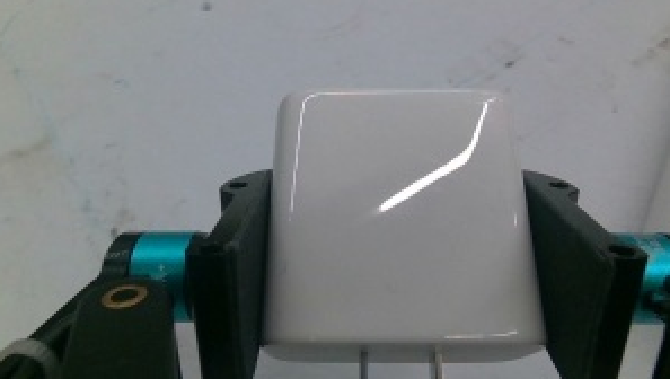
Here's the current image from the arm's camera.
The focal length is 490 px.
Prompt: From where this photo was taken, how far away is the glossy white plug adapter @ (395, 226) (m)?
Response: 0.096 meters

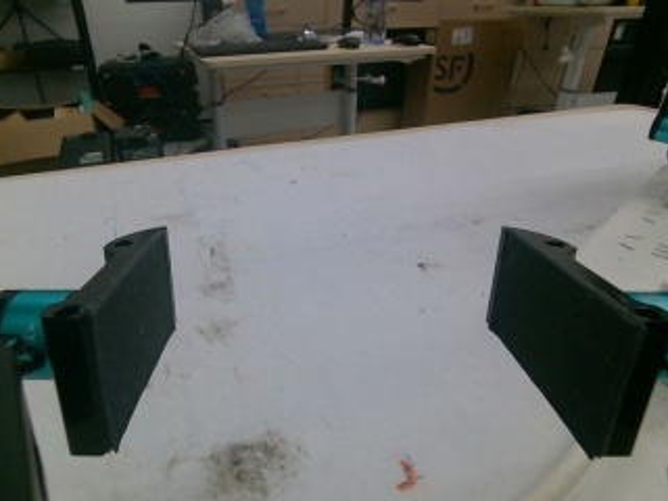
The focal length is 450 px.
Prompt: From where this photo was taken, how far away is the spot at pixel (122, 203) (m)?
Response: 0.339 meters

